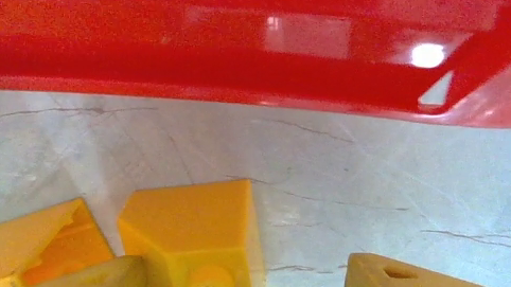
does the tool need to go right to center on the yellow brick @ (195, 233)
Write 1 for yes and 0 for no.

0

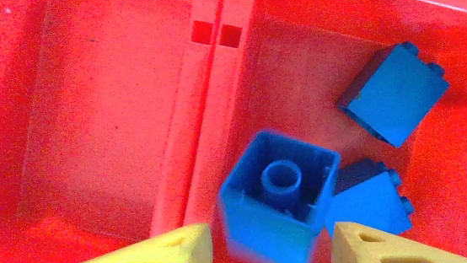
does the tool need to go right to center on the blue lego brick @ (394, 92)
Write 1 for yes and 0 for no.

1

